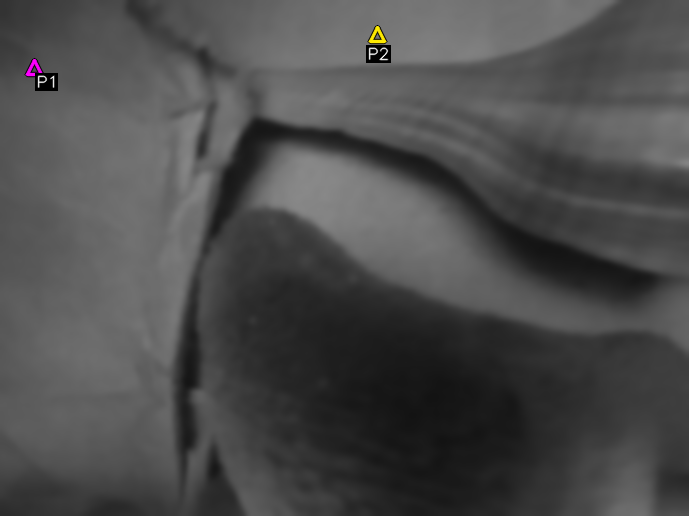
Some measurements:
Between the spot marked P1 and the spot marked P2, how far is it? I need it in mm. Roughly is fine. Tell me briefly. Around 42 mm, point to point.
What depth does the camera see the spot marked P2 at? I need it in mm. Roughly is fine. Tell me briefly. Roughly 78 mm.
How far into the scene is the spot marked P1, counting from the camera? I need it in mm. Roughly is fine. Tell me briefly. It's roughly 77 mm from the lens.
